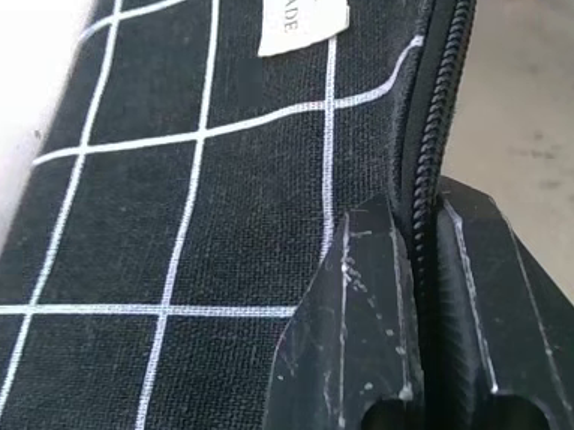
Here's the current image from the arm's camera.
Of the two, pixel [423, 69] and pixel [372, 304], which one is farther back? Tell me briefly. Comparing pixel [423, 69] with pixel [372, 304], the object at greater depth is pixel [423, 69].
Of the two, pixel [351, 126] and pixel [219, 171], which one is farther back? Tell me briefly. Comparing pixel [351, 126] with pixel [219, 171], the object at greater depth is pixel [219, 171].
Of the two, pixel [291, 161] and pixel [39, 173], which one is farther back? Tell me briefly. Comparing pixel [291, 161] with pixel [39, 173], the object at greater depth is pixel [39, 173].
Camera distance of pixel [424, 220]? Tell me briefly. Seen from the camera, pixel [424, 220] lies at a depth of 0.080 m.
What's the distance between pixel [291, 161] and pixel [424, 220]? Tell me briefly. As the crow flies, pixel [291, 161] to pixel [424, 220] is 0.050 m.
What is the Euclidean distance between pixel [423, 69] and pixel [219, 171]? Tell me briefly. distance from pixel [423, 69] to pixel [219, 171] is roughly 0.060 m
